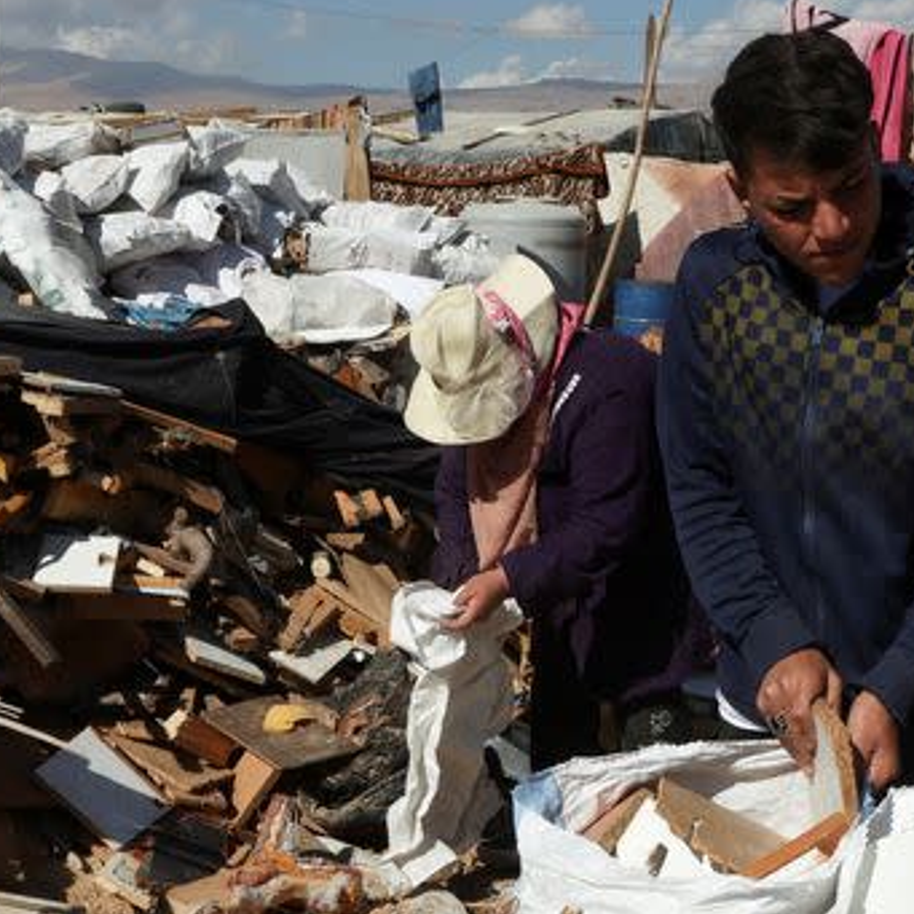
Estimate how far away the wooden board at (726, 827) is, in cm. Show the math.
Opposite edges: (654, 787), (777, 851)
True size ≈ 24.2 cm
Apparent size = √((777 - 654)² + (851 - 787)²) = 139 px
Focal length ≈ 1580 px
Distance = focal length × true size / apparent size = 1580 × 24.2 / 139 = 275.1 cm
